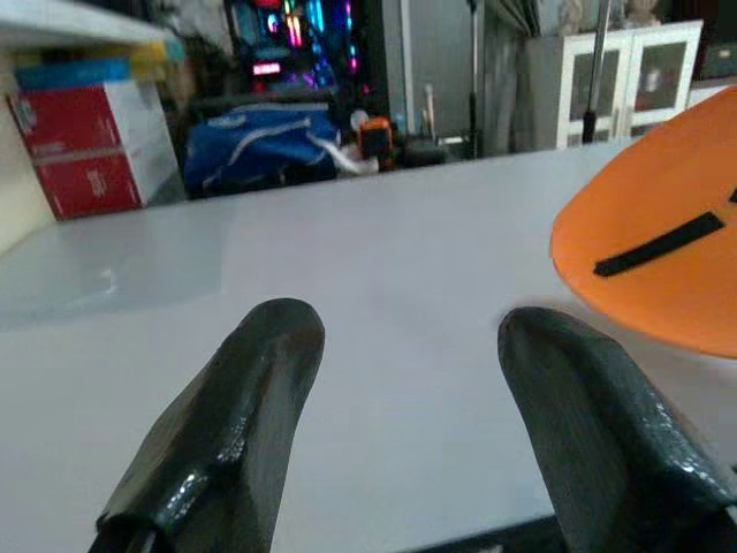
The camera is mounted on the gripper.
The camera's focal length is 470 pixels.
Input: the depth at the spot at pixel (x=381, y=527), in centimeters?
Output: 21.5 cm
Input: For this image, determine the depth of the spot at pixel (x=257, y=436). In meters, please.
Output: 0.064 m
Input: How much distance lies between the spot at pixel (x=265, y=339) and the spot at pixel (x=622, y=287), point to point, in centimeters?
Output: 28.5 cm
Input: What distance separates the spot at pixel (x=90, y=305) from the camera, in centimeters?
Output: 45.7 cm
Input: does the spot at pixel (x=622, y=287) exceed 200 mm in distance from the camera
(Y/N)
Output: Y
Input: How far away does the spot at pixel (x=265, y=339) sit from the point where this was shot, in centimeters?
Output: 7.9 cm
